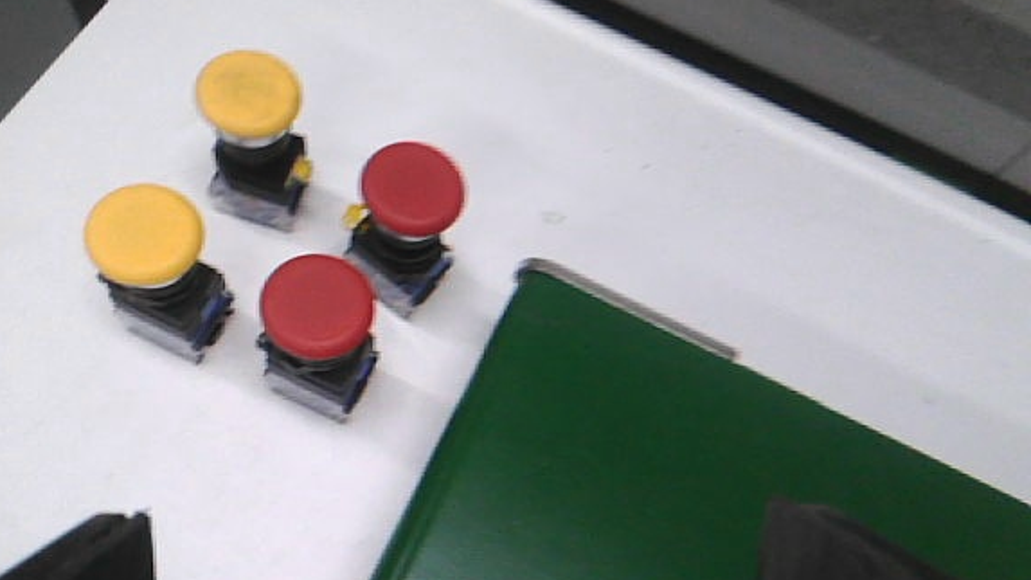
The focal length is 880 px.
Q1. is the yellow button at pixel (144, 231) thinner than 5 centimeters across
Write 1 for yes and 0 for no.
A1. 1

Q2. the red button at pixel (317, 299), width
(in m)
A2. approx. 0.037 meters

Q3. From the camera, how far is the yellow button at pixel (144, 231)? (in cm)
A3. approx. 29.6 centimeters

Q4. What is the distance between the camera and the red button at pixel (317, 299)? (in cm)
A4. approx. 29.5 centimeters

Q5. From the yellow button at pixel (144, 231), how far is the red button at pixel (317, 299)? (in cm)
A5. approx. 6.2 centimeters

